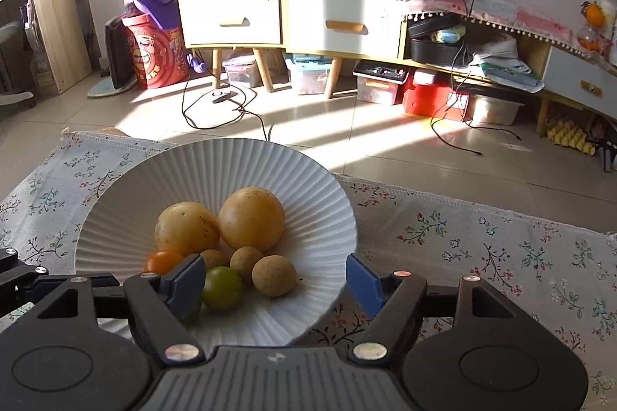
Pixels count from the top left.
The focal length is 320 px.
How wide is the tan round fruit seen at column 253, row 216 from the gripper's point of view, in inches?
My estimate is 1.9 inches.
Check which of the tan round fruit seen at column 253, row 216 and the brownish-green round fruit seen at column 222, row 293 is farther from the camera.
Looks like the tan round fruit.
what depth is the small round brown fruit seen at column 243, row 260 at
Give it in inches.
8.0 inches from the camera.
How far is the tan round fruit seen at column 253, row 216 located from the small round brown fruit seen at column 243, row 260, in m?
roughly 0.032 metres
